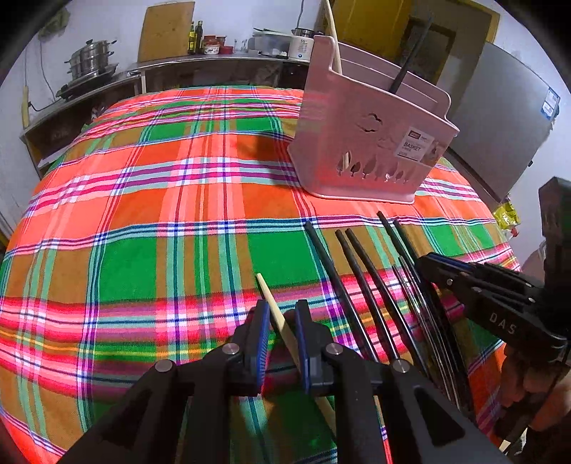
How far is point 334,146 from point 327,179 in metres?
0.034

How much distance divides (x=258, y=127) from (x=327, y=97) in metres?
0.129

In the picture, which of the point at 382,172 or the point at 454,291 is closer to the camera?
the point at 454,291

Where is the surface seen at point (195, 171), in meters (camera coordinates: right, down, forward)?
(-0.080, -0.071, 0.179)

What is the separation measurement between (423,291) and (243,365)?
6.13 inches

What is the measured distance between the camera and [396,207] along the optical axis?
0.212 m

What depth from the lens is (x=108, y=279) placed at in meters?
0.112

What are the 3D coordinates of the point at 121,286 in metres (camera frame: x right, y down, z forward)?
(-0.104, 0.024, 0.112)

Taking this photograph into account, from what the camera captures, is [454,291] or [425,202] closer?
[454,291]

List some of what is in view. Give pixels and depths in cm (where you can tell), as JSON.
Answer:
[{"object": "round table", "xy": [142, 213], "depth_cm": 14.3}, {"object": "grey fridge", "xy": [500, 118]}, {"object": "loose wooden chopstick", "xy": [276, 314], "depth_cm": 12.4}, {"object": "pink chopstick basket", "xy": [367, 135], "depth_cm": 15.0}]

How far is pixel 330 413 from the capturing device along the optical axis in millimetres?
89

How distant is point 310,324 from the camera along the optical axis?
0.099 m

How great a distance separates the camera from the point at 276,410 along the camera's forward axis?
0.094m

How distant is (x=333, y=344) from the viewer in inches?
3.22

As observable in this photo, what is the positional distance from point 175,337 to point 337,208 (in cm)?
16.1

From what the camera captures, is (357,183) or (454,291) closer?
(454,291)

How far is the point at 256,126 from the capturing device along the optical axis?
0.796 feet

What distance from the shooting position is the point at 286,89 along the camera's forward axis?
432 mm
